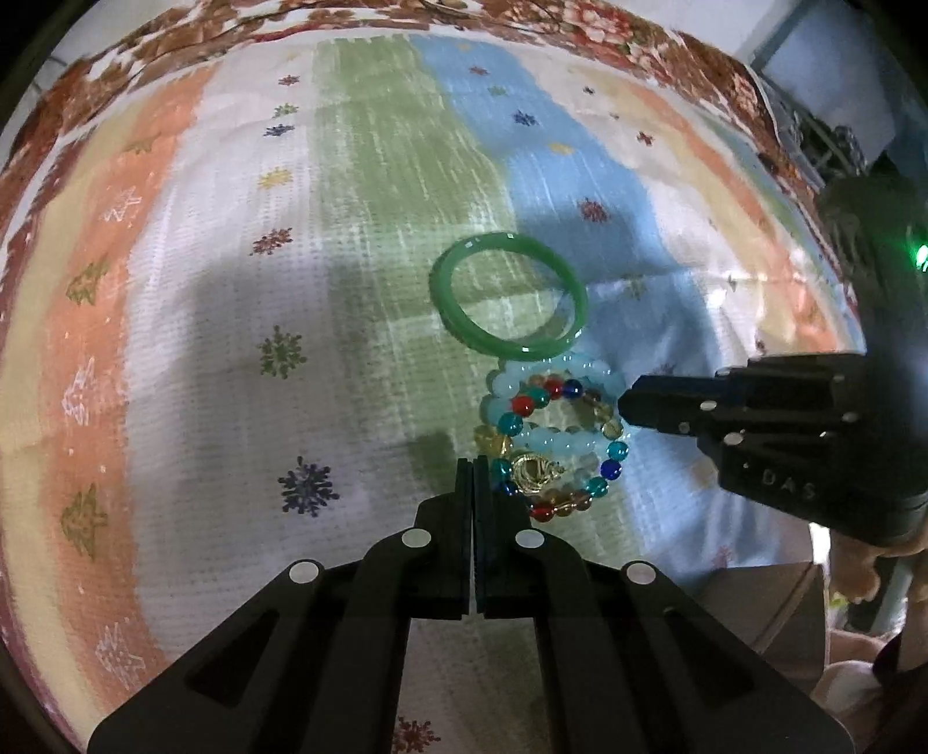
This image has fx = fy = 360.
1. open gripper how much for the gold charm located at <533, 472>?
1.7 centimetres
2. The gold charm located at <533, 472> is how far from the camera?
14.5 centimetres
